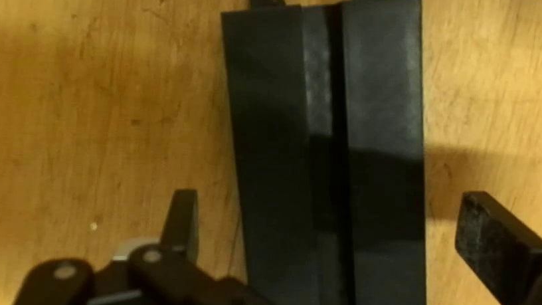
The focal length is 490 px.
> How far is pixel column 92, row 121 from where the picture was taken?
0.174 m.
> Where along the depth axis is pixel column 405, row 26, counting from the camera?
0.150 m.
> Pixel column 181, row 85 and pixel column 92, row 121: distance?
0.035 m.
